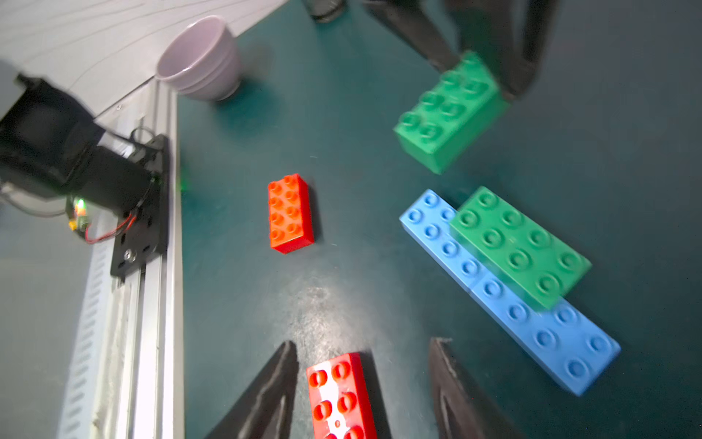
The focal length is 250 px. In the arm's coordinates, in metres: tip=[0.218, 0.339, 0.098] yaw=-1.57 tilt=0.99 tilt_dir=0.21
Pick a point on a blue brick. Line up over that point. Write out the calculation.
Blue brick: at (566, 343)
Going straight down, the gripper lands at: (392, 358)
Offset right in the picture ≈ 0.096 m
Offset up in the picture ≈ 0.007 m
Picture right, in the arm's axes = (cos(yaw), sin(yaw)) = (cos(-1.57), sin(-1.57)) = (0.001, -1.000)
Picture up, in the arm's axes = (-sin(yaw), cos(yaw)) = (1.000, 0.001)
Move = offset right * picture right + offset up * picture up = 0.096 * (0.001, -1.000) + 0.007 * (1.000, 0.001) = (0.007, -0.096) m
New position = tip + move = (0.218, 0.339) + (0.007, -0.096) = (0.225, 0.243) m
Length of the move = sqrt(0.007^2 + (-0.096)^2) = 0.096 m
Lined up already (within 0.02 m)? 0.096 >= 0.02, so no
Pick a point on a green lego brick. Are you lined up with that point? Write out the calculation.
Green lego brick: at (532, 261)
Going straight down, the gripper lands at: (392, 358)
Offset right in the picture ≈ 0.086 m
Offset up in the picture ≈ 0.044 m
Picture right, in the arm's axes = (cos(yaw), sin(yaw)) = (cos(-1.57), sin(-1.57)) = (0.001, -1.000)
Picture up, in the arm's axes = (-sin(yaw), cos(yaw)) = (1.000, 0.001)
Move = offset right * picture right + offset up * picture up = 0.086 * (0.001, -1.000) + 0.044 * (1.000, 0.001) = (0.044, -0.086) m
New position = tip + move = (0.218, 0.339) + (0.044, -0.086) = (0.262, 0.253) m
Length of the move = sqrt(0.044^2 + (-0.086)^2) = 0.097 m
Lined up (within 0.02 m)? 0.097 >= 0.02, so no
